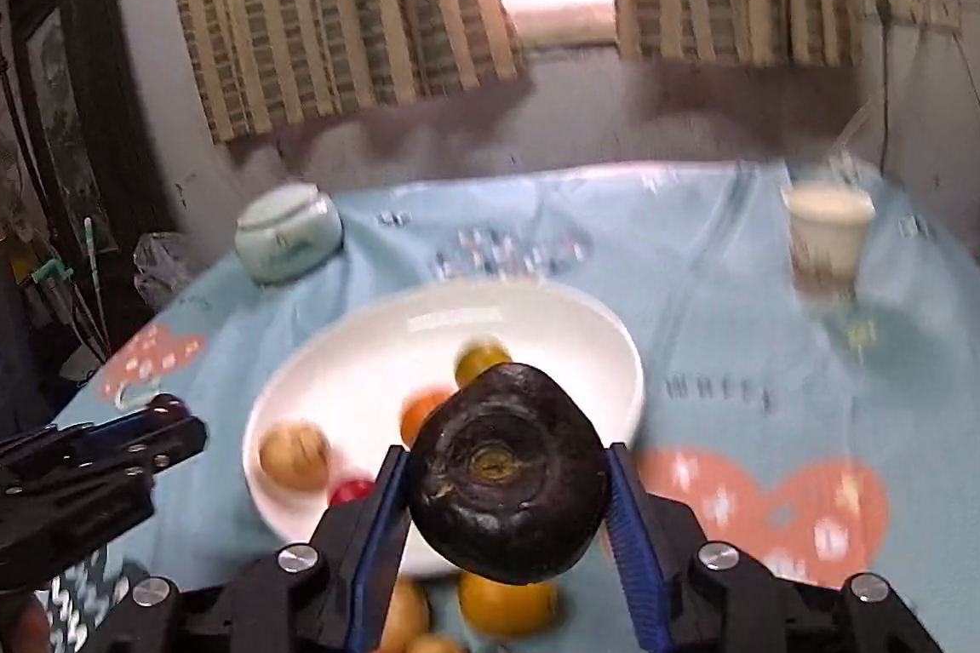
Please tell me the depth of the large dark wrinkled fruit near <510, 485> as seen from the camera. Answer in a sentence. The camera sees the large dark wrinkled fruit near <510, 485> at a depth of 10.3 cm.
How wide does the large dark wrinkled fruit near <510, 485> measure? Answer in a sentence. From the image, the width of the large dark wrinkled fruit near <510, 485> is estimated at 4.4 cm.
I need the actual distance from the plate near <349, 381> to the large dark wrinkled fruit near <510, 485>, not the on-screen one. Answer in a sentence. Between the plate near <349, 381> and the large dark wrinkled fruit near <510, 485>, the distance is 30.7 cm.
